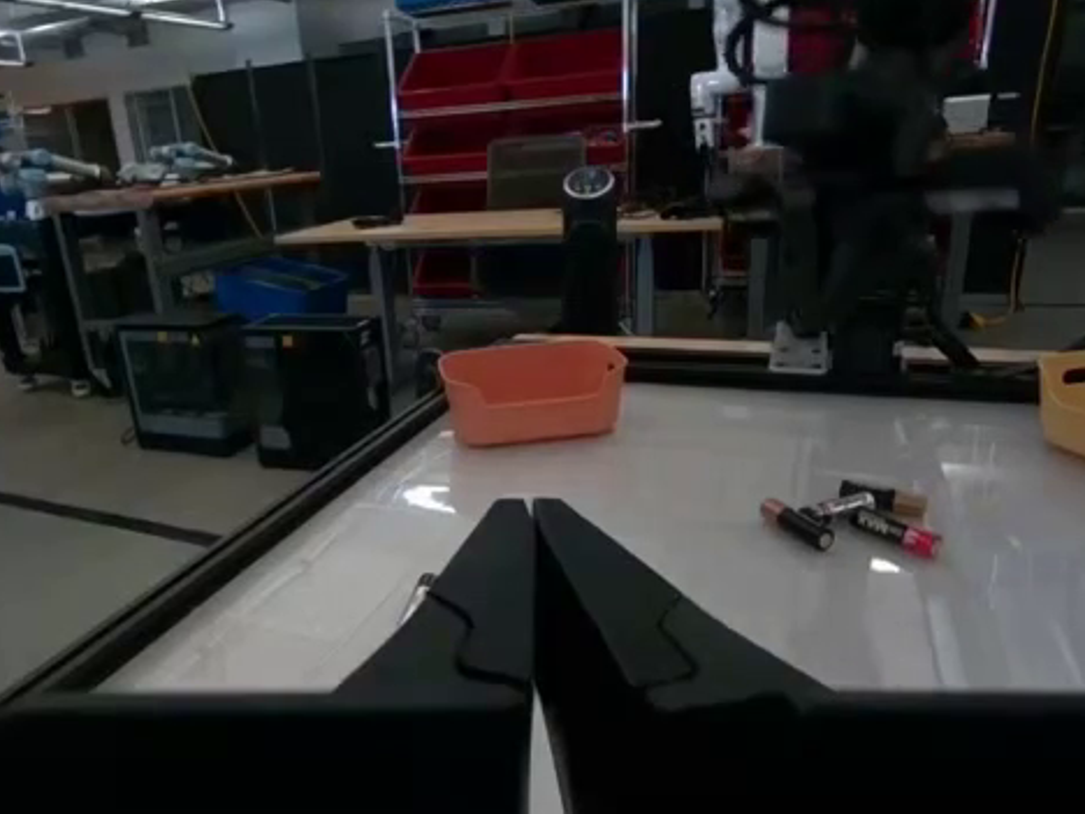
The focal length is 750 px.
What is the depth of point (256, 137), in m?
4.49
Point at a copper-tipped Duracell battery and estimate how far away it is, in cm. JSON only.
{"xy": [782, 515], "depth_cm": 45.8}
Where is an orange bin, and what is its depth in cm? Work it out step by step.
Pixel: (539, 404)
Endpoints: (449, 400), (622, 383)
Apparent span = √((622 − 449)² + (400 − 383)²) = 174 px
Real span ≈ 14.2 cm
Depth = focal length × real span ÷ apparent span = 750 × 14.2 ÷ 174 = 61.2 cm
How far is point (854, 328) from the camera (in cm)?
66.9
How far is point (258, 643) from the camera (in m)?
0.40
